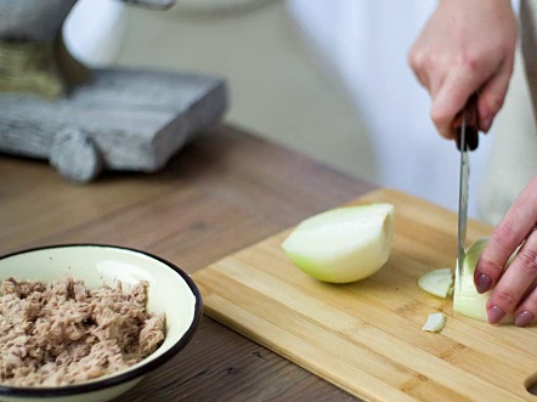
Prompt: Which one is less deep in the scene, the cut onion piece at (343, 243) or the surface at (146, 201)?
A. the cut onion piece at (343, 243)
B. the surface at (146, 201)
Response: A

Prompt: does the black knife handle at (469, 125) sit further than 80 centimeters away from the lens
A. No
B. Yes
Response: B

Prompt: Give the depth of the knife at (464, 148) relative to the camera.
A. 69.6 centimeters
B. 116.6 centimeters
Response: B

